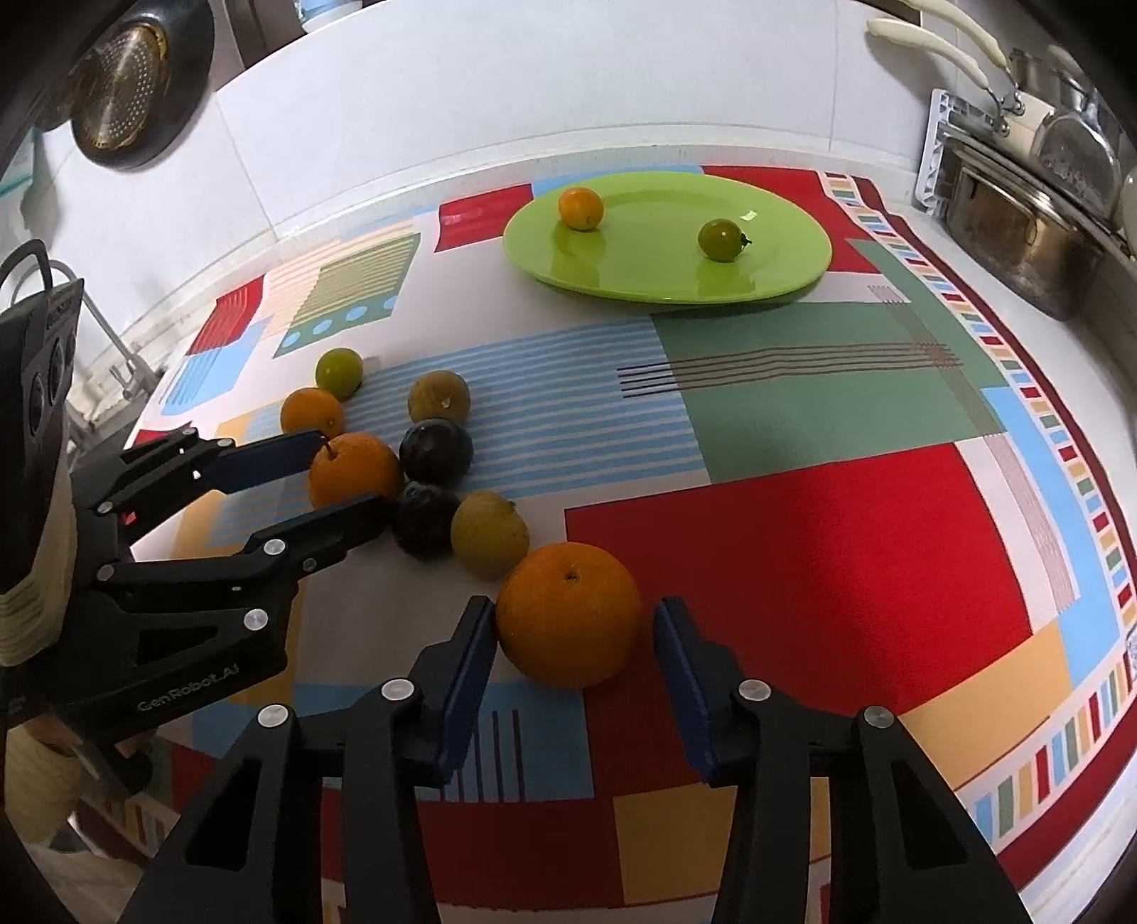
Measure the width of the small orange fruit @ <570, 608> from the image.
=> 38mm
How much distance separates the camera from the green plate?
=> 239mm
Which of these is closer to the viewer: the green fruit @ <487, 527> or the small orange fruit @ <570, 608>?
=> The small orange fruit
